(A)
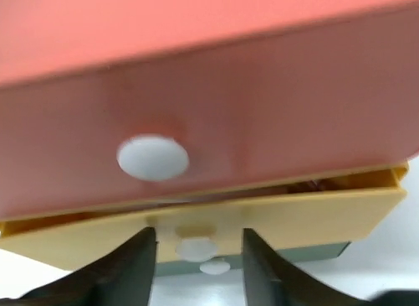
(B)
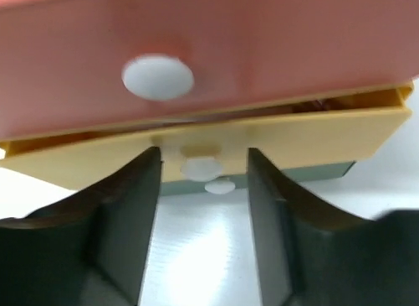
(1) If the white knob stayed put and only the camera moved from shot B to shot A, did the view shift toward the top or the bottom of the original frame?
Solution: the top
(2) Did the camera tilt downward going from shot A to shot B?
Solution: yes
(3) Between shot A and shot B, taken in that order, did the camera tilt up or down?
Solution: down
